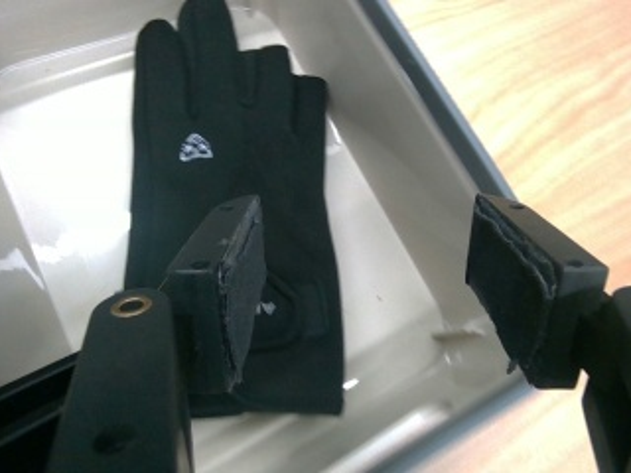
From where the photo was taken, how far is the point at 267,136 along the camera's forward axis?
244mm

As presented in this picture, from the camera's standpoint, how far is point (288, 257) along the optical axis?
0.230 m

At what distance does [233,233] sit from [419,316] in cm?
17.1

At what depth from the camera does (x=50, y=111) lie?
0.787 feet

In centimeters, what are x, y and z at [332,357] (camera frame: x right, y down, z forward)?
(0.9, 6.2, 21.8)

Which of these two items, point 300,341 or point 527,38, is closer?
point 300,341

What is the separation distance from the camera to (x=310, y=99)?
253 mm

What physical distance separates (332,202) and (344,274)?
4.4 cm

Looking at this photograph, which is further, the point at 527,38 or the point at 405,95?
the point at 527,38

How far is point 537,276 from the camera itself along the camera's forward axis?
0.254 feet

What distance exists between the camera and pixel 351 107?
0.237m

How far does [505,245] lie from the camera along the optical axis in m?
0.089

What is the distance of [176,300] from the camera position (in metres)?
0.077

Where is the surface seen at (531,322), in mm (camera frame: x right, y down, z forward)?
(41, 16, 79)

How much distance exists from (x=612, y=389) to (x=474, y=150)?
11.7cm

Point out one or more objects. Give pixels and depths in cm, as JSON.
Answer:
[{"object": "tray", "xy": [434, 129], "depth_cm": 18.1}, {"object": "glove", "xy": [229, 160], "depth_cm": 23.8}]

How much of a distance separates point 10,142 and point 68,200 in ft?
0.145
